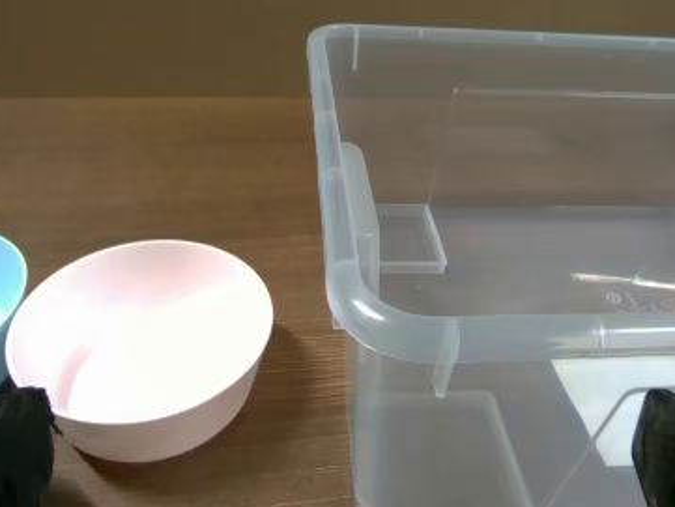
Operator: how far ahead of the gripper tips is the pink bowl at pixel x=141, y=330 along its axis
Report lengths in centimetres. Reply in plain English.
Robot: The pink bowl: 19.5 cm.
Operator: how far ahead of the gripper tips is the container at pixel x=634, y=212 along its axis
Report lengths in centimetres. Reply in plain English.
Robot: The container at pixel x=634, y=212: 34.3 cm.
Operator: how far left-right is the container at pixel x=634, y=212 relative to the hand
Report lengths in centimetres. Reply in plain English.
Robot: Looks like 22.0 cm to the right.
Operator: Horizontal alignment with the pink bowl requires moving which way, left or right? Reply in plain English.
Robot: Pretty sure it's left.
